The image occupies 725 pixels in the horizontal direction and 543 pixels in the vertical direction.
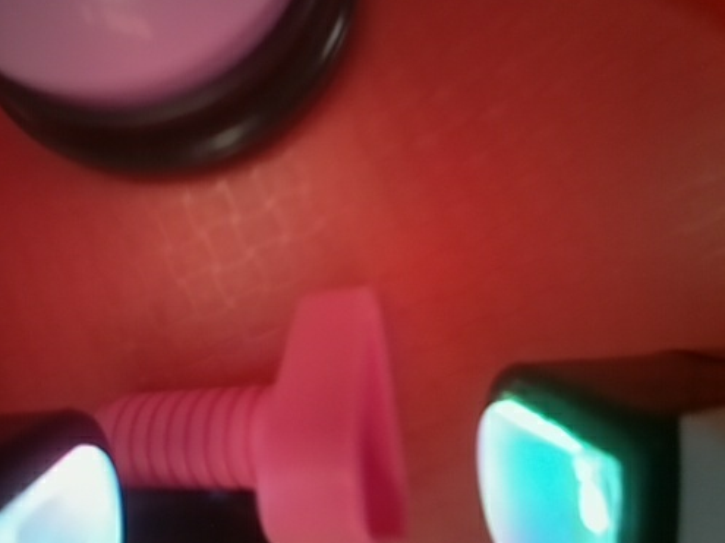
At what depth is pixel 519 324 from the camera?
0.13m

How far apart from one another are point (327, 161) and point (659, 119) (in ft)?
0.29

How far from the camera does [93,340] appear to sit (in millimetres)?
119

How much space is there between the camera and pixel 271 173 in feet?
0.40

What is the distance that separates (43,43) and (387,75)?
0.08 metres

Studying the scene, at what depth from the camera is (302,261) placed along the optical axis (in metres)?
0.12

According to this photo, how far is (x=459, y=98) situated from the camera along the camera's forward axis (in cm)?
12.8

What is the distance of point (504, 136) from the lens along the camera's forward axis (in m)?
0.13

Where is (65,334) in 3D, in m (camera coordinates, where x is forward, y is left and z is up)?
(0.118, 0.078, -0.017)

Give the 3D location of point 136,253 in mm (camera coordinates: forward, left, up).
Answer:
(120, 59, 5)

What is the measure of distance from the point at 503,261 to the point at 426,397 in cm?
4.0

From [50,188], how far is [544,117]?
0.13 m

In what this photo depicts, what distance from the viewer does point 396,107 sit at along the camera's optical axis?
12.6 centimetres

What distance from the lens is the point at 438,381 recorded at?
0.409 feet

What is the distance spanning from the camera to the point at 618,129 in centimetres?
13.0

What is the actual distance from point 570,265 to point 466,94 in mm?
52

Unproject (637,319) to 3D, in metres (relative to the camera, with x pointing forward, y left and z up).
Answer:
(0.129, -0.071, -0.012)
